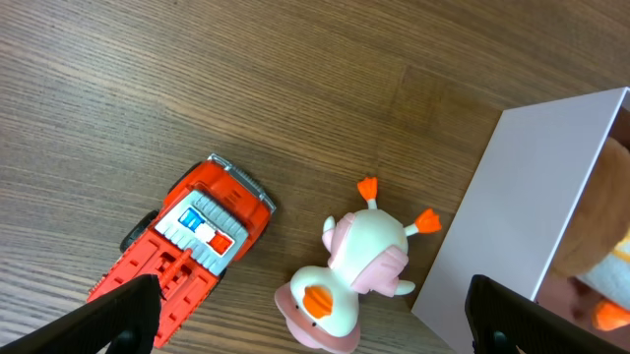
| the pink-and-white duck toy at pixel 366,245 lateral position vs fingertips (cm; use signs: + is right) | +3.4 |
| the red toy truck at pixel 191,236 left-right relation to gripper | left |
| the brown plush at pixel 600,220 from gripper fingertips (cm) | 22.0 |
| fingertip plane to the red toy truck at pixel 191,236 (cm) | 5.9 |
